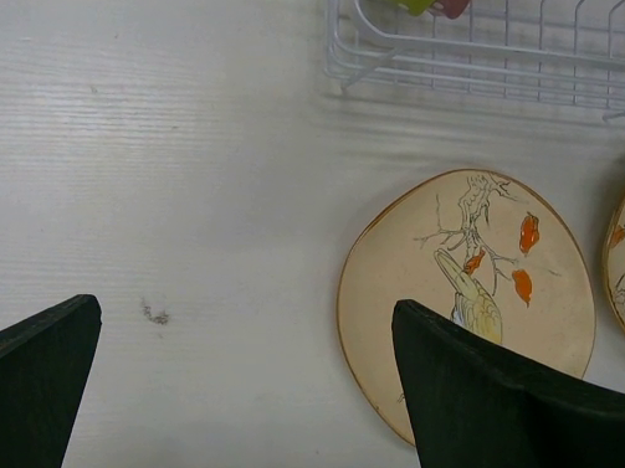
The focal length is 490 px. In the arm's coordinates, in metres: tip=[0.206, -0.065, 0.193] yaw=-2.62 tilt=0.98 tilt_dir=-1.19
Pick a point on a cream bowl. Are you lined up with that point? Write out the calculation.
Cream bowl: pixel (471, 288)
Where the gripper would land, going straight down: (196, 299)
Gap right in the picture ≈ 0.203 m
Gap up in the picture ≈ 0.008 m
Picture right, in the arm's axes = (cos(yaw), sin(yaw)) = (cos(-2.62), sin(-2.62)) = (-0.867, -0.498)
Picture up, in the arm's axes = (-sin(yaw), cos(yaw)) = (0.498, -0.867)
Move = gap right * picture right + gap up * picture up = 0.203 * (-0.867, -0.498) + 0.008 * (0.498, -0.867) = (-0.172, -0.108) m
Target = tip + move = (0.206, -0.065) + (-0.172, -0.108) = (0.034, -0.173) m
Distance to move = sqrt((-0.172)^2 + (-0.108)^2) = 0.203 m
Lined up (within 0.02 m)? 0.203 >= 0.02, so no
